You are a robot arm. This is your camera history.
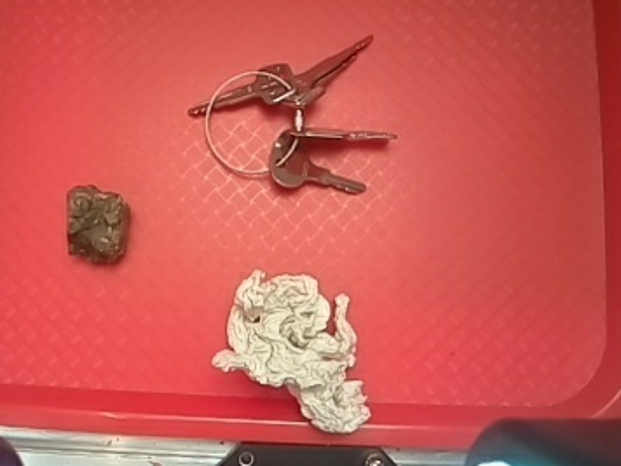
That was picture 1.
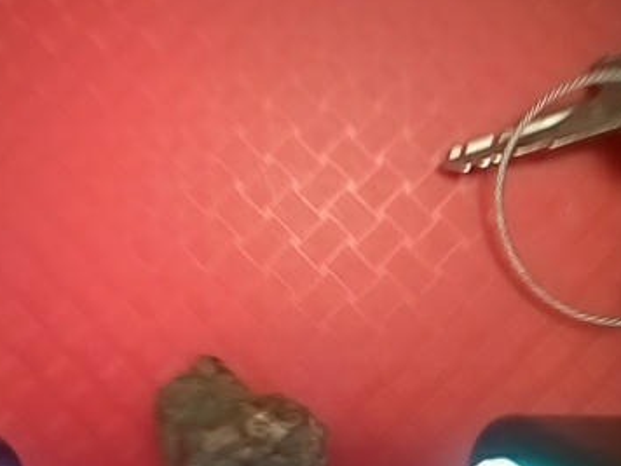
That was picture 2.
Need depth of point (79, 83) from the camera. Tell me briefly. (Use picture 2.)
Its depth is about 12.5cm.
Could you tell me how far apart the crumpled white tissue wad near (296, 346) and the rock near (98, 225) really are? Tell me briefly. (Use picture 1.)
The distance is about 11.3cm.
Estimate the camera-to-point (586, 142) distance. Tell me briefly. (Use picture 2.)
13.7cm or so.
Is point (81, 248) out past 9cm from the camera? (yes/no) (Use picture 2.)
Yes.
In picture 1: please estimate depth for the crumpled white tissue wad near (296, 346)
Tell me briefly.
26.0cm, roughly.
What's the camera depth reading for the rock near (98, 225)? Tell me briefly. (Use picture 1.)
Depth: 27.4cm.
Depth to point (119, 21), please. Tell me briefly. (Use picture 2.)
12.8cm, roughly.
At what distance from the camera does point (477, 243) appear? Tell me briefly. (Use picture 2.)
Roughly 13.1cm from the viewpoint.
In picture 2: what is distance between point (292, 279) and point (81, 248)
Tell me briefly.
approx 4.7cm
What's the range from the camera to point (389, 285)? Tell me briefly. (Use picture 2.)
Approximately 12.7cm.
